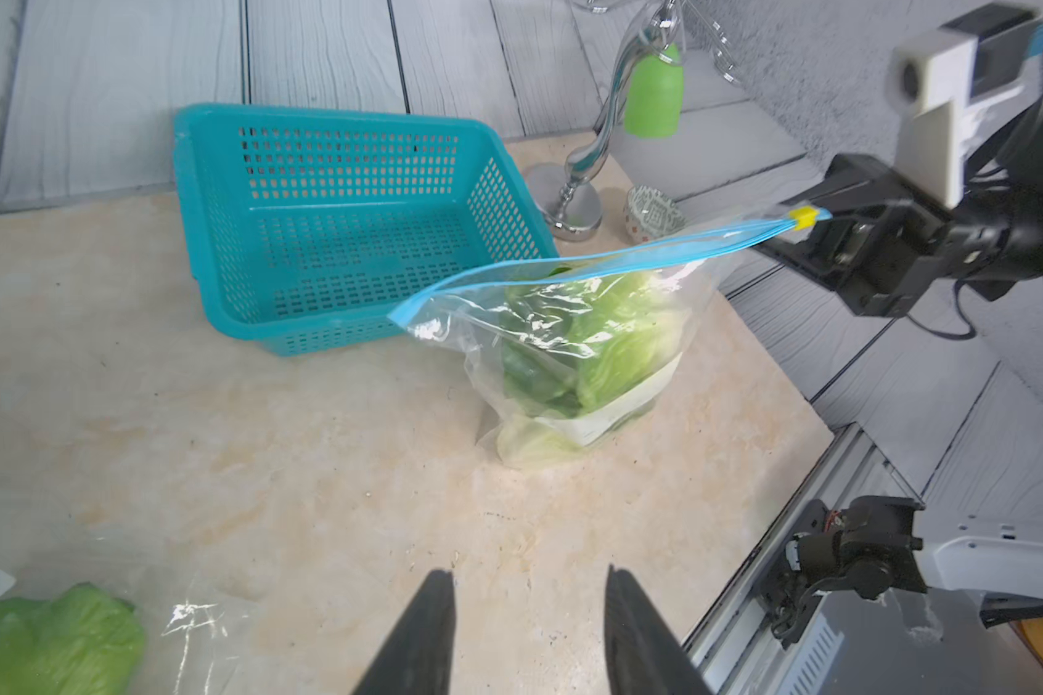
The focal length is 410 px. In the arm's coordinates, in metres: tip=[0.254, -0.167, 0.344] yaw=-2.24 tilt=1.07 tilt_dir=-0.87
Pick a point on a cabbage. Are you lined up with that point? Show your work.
Cabbage: pixel (62, 646)
Spot straight below the gripper: (386, 616)
Error right in the image ≈ -0.187 m
Error up in the image ≈ -0.017 m
Image right, in the arm's axes = (cos(yaw), sin(yaw)) = (cos(-2.24), sin(-2.24)) = (-0.620, -0.784)
Image up, in the arm's axes = (-sin(yaw), cos(yaw)) = (0.784, -0.620)
Move = error right × image right + error up × image up = -0.187 × (-0.620, -0.784) + (-0.017) × (0.784, -0.620) = (0.103, 0.157) m
New position = tip + move = (0.254, -0.167) + (0.103, 0.157) = (0.357, -0.010) m
Length of the move = √(0.103² + 0.157²) = 0.188 m
Lined up (within 0.02 m)? 0.188 ≥ 0.02, so no
